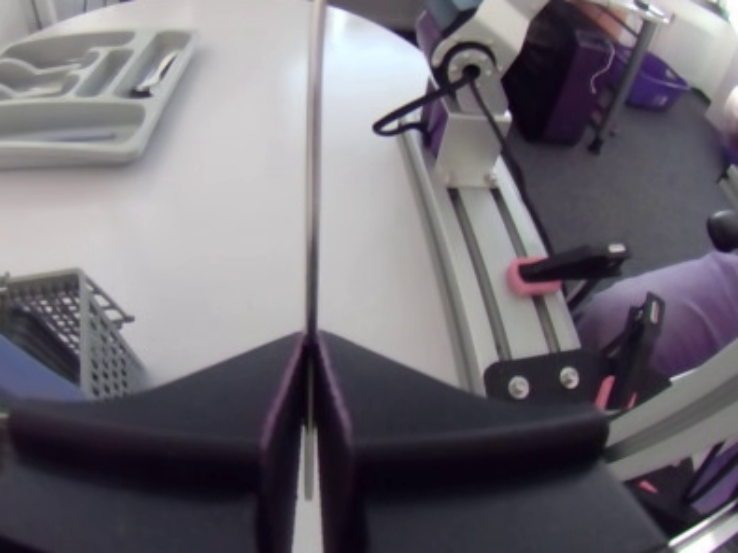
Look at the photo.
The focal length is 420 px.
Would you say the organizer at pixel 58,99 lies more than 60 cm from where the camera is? no
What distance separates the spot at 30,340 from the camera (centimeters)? 17.6 cm
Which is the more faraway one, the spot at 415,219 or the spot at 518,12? the spot at 415,219
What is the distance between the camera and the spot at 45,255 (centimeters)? 29.7 cm
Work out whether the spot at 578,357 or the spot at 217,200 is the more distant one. the spot at 217,200
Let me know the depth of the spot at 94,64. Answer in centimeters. 39.8 cm
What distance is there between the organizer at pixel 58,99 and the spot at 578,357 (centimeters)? 55.9 cm
